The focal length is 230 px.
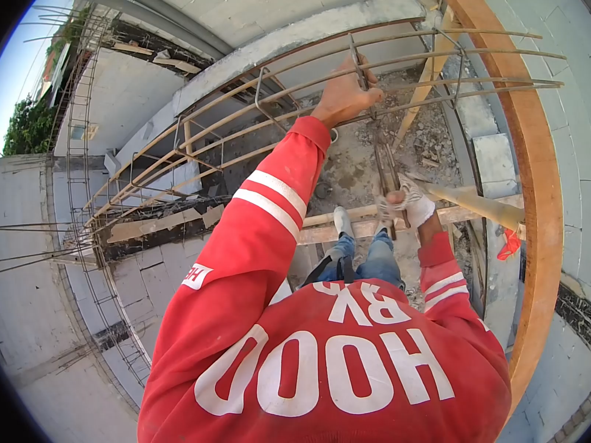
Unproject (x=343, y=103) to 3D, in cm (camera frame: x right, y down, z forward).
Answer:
(7.1, -18.0, 30.8)

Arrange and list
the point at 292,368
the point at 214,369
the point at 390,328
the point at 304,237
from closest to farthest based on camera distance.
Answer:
the point at 214,369 → the point at 292,368 → the point at 390,328 → the point at 304,237

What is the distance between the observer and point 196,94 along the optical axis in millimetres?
1711

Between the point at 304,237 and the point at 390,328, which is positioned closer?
the point at 390,328

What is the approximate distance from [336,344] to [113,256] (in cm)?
133.5

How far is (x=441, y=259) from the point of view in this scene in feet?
1.288

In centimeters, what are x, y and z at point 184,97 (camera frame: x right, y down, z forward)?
(-110.2, -117.8, 177.2)

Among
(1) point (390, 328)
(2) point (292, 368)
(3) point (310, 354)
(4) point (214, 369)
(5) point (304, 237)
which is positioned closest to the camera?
(4) point (214, 369)

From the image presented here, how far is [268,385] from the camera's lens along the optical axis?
18.1cm

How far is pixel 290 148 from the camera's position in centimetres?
30.9

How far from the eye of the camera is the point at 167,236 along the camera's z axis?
137.3 centimetres

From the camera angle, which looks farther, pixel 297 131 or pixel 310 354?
pixel 297 131

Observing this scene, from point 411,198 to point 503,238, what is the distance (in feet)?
4.434

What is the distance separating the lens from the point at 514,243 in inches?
38.58

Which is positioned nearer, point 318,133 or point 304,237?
point 318,133

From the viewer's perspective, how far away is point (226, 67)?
1.576m

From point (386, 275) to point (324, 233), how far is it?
3.090 ft

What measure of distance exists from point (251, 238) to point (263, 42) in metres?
1.902

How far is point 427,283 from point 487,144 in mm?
1307

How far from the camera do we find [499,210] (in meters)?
0.430

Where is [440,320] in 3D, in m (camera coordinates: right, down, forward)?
(0.271, 0.194, 0.339)

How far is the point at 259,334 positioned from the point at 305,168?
0.755ft

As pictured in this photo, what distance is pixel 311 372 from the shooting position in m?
0.202
